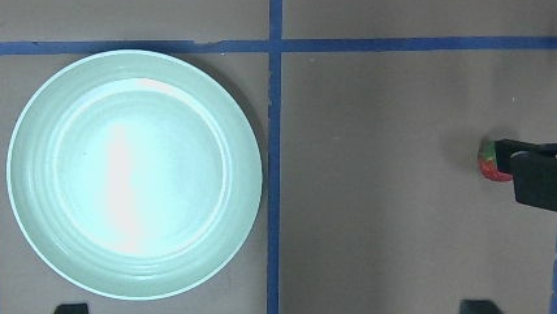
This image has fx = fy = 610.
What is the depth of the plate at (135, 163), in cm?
47.7
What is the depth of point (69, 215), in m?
0.497
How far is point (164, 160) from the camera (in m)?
0.490
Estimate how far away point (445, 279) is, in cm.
51.3
